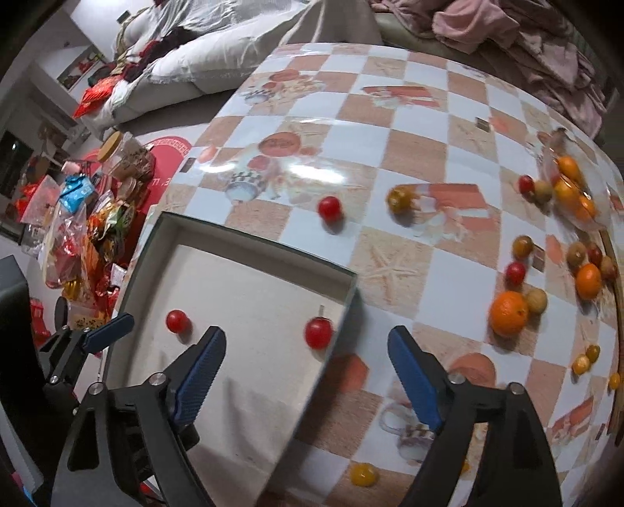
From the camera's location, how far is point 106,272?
17.52 inches

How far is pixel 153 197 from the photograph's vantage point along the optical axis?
568 millimetres

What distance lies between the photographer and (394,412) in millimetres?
152

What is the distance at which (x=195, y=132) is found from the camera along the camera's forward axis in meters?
1.147

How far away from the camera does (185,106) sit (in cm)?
128.9

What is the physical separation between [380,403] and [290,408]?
0.232 feet

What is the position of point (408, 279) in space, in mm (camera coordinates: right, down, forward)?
(82, 10, 179)

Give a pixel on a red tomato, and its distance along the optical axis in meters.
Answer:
[330,207], 0.193 meters

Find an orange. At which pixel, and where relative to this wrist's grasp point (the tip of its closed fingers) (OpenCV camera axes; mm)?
[508, 313], offset (147, -2, -2)

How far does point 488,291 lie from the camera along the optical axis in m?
0.159

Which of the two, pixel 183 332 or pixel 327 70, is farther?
pixel 327 70

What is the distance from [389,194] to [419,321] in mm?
105

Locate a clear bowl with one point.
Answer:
(569, 183)

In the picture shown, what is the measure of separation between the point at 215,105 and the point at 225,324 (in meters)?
1.533

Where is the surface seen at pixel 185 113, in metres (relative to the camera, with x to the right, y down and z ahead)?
(-0.829, -1.049, 1.251)

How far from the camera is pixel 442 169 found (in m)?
0.197

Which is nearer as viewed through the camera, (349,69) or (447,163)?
(447,163)

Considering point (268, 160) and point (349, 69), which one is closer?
point (268, 160)

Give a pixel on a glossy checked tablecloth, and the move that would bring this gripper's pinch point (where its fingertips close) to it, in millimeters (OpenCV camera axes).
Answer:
(410,152), offset (105, -153, 80)

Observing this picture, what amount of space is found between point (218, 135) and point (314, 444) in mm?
374

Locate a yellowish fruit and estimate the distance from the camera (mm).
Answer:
(398, 199), 180 mm

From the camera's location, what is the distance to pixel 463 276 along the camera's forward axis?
16.8 cm
